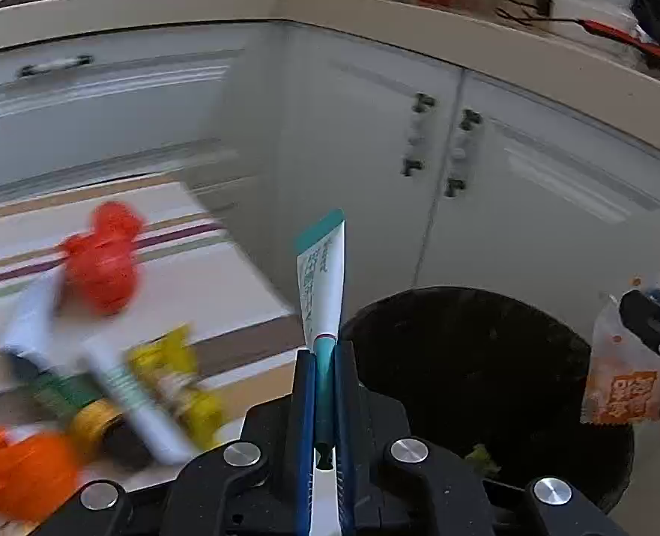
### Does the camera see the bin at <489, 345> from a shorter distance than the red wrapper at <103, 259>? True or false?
false

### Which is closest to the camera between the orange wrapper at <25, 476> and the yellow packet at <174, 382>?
orange wrapper

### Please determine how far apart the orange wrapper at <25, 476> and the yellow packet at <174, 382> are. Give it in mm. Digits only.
89

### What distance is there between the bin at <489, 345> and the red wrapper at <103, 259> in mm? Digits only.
377

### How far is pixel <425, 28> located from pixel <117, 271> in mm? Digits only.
473

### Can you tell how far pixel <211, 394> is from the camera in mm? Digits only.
214

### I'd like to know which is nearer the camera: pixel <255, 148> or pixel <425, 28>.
pixel <425, 28>

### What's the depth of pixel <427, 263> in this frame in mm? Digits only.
681

